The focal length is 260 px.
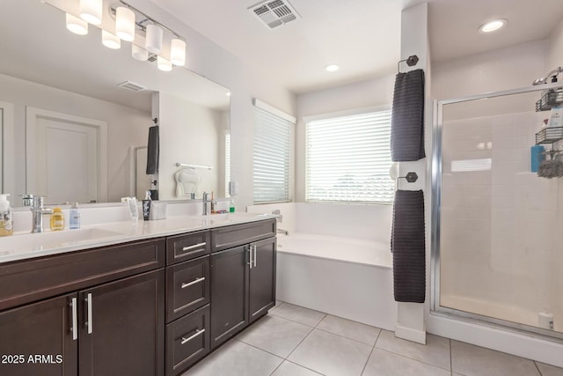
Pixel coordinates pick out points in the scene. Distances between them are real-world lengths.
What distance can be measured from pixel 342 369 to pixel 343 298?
2.18 feet

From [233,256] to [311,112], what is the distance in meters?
2.38

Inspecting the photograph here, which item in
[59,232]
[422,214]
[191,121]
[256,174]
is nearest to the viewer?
[59,232]

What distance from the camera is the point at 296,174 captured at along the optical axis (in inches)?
141

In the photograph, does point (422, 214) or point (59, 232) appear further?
point (422, 214)

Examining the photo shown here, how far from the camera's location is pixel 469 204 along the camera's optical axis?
2.46 meters

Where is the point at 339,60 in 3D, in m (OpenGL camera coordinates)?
(0.60, 1.30, -2.62)

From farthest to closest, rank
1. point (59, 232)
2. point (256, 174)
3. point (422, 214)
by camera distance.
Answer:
point (256, 174), point (422, 214), point (59, 232)

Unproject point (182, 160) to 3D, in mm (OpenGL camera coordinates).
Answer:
(-801, 221, -2078)

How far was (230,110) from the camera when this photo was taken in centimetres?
248

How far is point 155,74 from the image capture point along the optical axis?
187 cm

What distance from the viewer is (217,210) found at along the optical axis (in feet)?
7.75

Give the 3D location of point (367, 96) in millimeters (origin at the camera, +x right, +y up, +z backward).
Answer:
(1029, 1097, -3078)

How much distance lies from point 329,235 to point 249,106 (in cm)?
183

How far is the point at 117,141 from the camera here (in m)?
1.66

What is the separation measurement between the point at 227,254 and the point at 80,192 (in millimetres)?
947

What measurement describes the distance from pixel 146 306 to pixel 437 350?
6.27 ft

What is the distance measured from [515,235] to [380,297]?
1355mm

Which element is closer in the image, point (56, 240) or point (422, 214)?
point (56, 240)

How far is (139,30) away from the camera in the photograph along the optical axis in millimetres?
1713

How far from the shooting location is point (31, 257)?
2.98ft

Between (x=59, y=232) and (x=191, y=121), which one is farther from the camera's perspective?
(x=191, y=121)

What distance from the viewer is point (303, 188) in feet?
11.6
